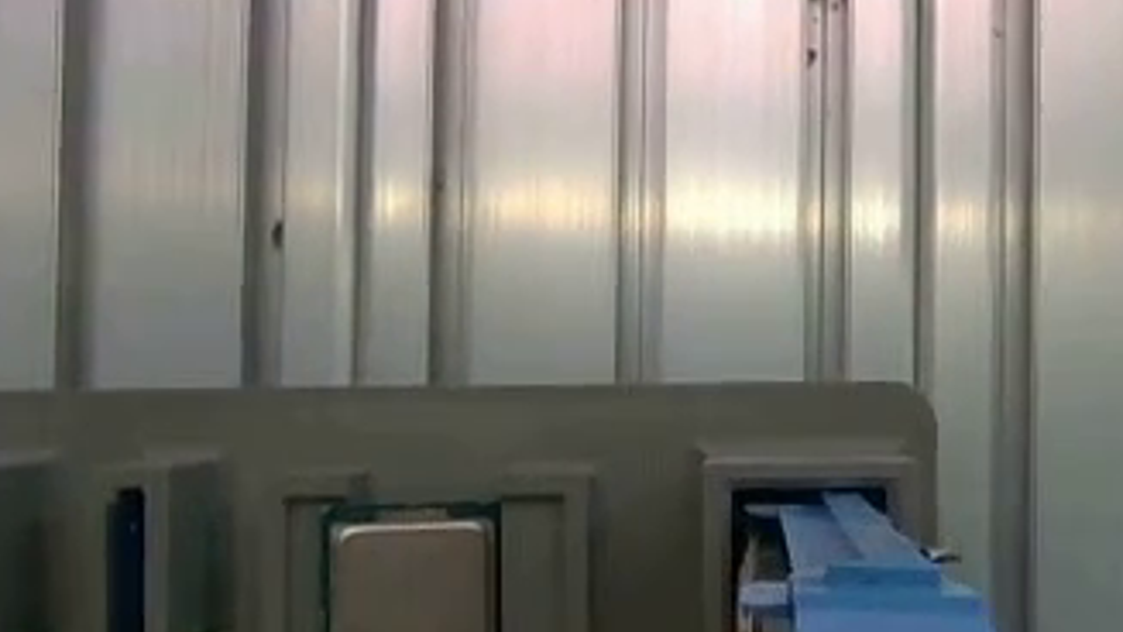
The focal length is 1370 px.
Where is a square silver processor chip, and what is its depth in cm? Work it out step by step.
Pixel: (413, 578)
Edges: (331, 597), (492, 597)
Span in pixels = 492 - 331 = 161 px
Actual span ≈ 3.1 cm
Distance from the camera = focal length × actual span / span in pixels = 1370 × 3.1 / 161 = 26.4 cm
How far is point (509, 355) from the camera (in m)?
0.29
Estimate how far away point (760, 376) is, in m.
0.29
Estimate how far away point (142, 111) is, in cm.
29.0
